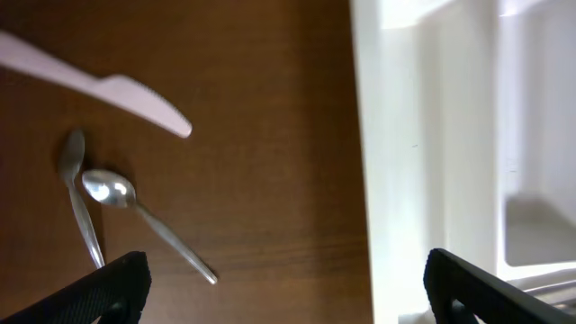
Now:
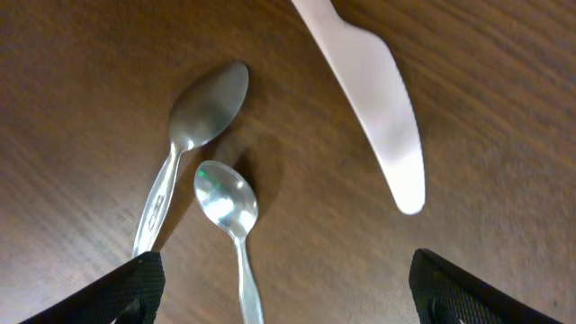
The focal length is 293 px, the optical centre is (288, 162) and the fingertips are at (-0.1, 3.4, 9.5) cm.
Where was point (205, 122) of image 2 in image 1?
[73, 162]
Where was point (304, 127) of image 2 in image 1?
[122, 134]
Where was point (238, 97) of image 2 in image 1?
[81, 144]
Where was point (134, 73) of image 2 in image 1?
[26, 159]
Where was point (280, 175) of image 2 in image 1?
[129, 163]
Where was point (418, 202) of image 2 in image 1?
[189, 129]
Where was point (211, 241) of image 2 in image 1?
[124, 221]
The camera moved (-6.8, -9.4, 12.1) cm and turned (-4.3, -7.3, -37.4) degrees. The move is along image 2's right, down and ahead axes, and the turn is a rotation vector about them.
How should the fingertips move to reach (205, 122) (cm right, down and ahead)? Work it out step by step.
Match in image 1: (73, 162)
Lens distortion: small
Without the rotation = (73, 162) rotated by (4.3, 7.3, 37.4) degrees = (167, 30)
Shift in y = 30 − 122 = -92 px
Pixels from centre = 30 − 162 = -132 px
Depth = (focal length × move down − pixels from centre × move ahead) ÷ shift = (293 × (-9.4) − (-132) × 12.1) ÷ (-92) = (-2754.2 − (-1597.2)) ÷ (-92) = -1157 ÷ (-92) = 12.6 cm
Right of the camera = (x − centre x) × depth ÷ focal length = (205 − 288) × 12.6 ÷ 293 = -3.6 cm
Down from the camera = (y − centre y) × depth ÷ focal length = (122 − 162) × 12.6 ÷ 293 = -1.7 cm
Offset = (right, down, depth) − fingertips = (-3.6, -1.7, 12.6) − (-0.1, 3.4, 9.5) = (-3.5, -5.1, 3.1) cm
Would closing now pinch that exact spot? no
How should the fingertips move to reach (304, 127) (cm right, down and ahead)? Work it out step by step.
Match in image 1: (122, 134)
Lens distortion: small
Without the rotation = (122, 134) rotated by (4.3, 7.3, 37.4) degrees = (218, 34)
Shift in y = 34 − 127 = -93 px
Pixels from centre = 34 − 162 = -128 px
Depth = (focal length × move down − pixels from centre × move ahead) ÷ shift = (293 × (-9.4) − (-128) × 12.1) ÷ (-93) = (-2754.2 − (-1548.8)) ÷ (-93) = -1205.4 ÷ (-93) = 13.0 cm
Right of the camera = (x − centre x) × depth ÷ focal length = (304 − 288) × 13.0 ÷ 293 = 0.7 cm
Down from the camera = (y − centre y) × depth ÷ focal length = (127 − 162) × 13.0 ÷ 293 = -1.6 cm
Offset = (right, down, depth) − fingertips = (0.7, -1.6, 13.0) − (-0.1, 3.4, 9.5) = (0.8, -5.0, 3.5) cm
Would closing now pinch that exact spot? no
